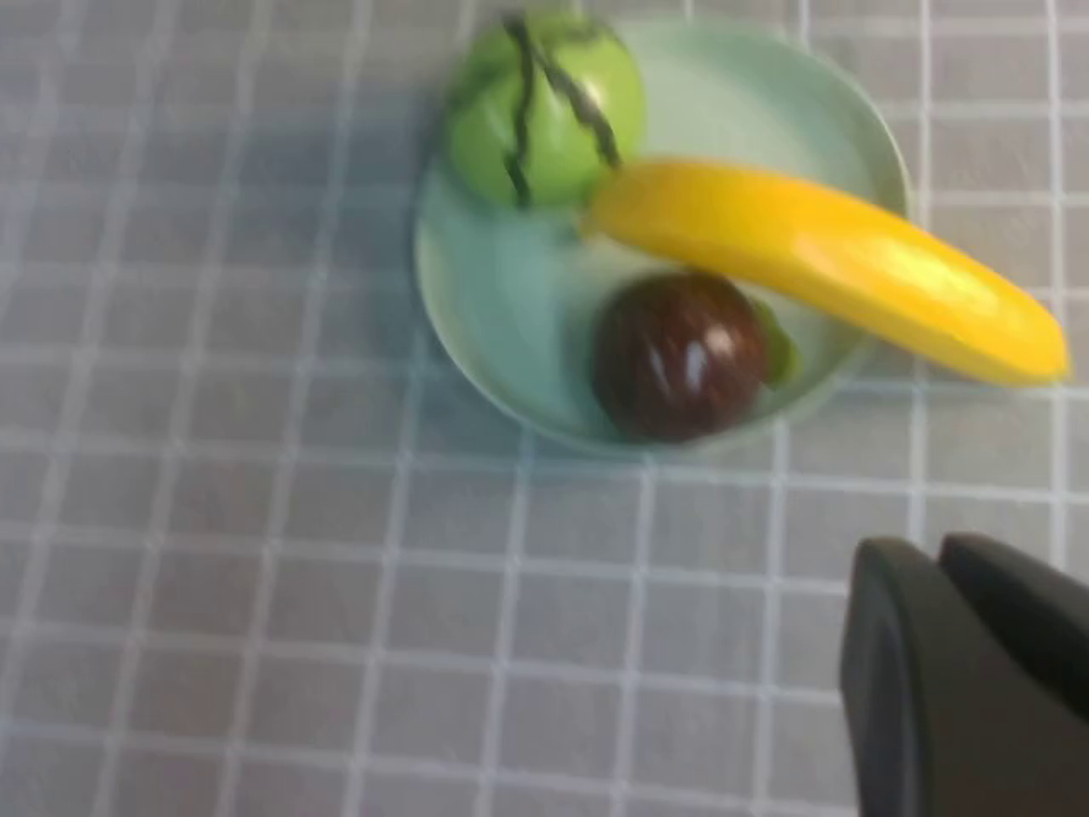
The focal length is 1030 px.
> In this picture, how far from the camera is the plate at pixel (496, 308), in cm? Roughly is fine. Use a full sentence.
The distance between the lens and the plate at pixel (496, 308) is 42 cm.
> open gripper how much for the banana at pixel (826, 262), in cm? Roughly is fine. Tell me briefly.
The banana at pixel (826, 262) has a width of 4 cm.
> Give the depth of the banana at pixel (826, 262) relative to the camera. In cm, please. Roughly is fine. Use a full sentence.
The distance from the camera to the banana at pixel (826, 262) is 33 cm.
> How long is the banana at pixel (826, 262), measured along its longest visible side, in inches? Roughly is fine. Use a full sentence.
The length of the banana at pixel (826, 262) is about 7 in.
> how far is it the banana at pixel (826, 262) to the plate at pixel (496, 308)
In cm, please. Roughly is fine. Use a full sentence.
The banana at pixel (826, 262) and the plate at pixel (496, 308) sit about 14 cm from each other.
